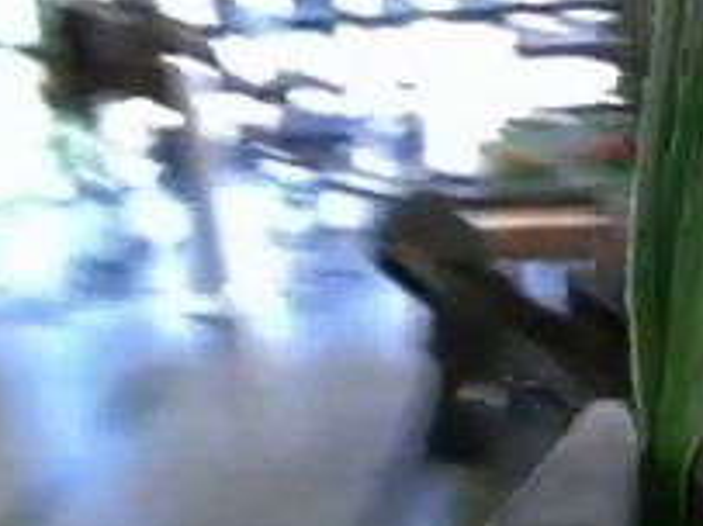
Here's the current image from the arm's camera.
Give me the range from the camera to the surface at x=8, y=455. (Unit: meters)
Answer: 3.54
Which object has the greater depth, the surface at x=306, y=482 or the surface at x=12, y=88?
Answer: surface at x=12, y=88
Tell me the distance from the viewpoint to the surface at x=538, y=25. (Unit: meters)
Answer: 4.14
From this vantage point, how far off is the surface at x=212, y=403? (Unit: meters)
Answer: 3.72
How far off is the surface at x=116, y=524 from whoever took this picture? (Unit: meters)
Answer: 3.02
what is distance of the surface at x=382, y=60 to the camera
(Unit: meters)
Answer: 4.27
